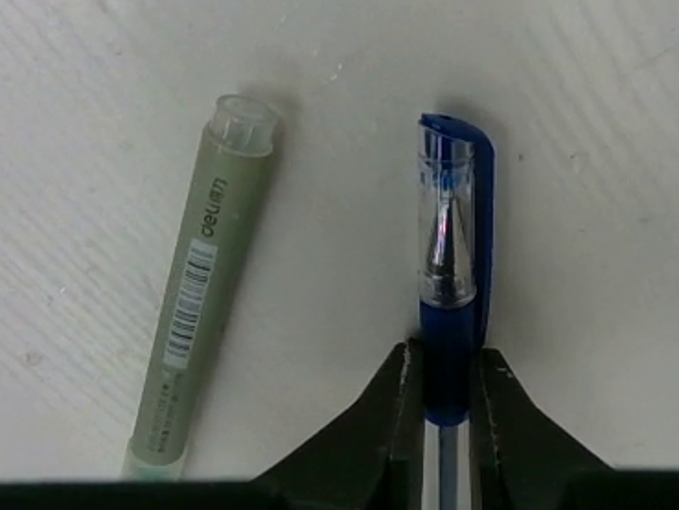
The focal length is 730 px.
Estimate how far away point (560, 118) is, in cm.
12.3
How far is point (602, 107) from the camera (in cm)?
12.2
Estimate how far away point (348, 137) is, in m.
0.123
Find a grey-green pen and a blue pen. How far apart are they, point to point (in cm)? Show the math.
Grey-green pen: pixel (234, 159), depth ≈ 11.9 cm
Blue pen: pixel (455, 150), depth ≈ 12.0 cm
Difference across the image ≈ 3.6 cm
Depth difference = 12.0 - 11.9 = 0.1 cm
Straight-line distance = √(difference across the image² + depth difference²) = √(3.6² + 0.1²) = 3.6 cm
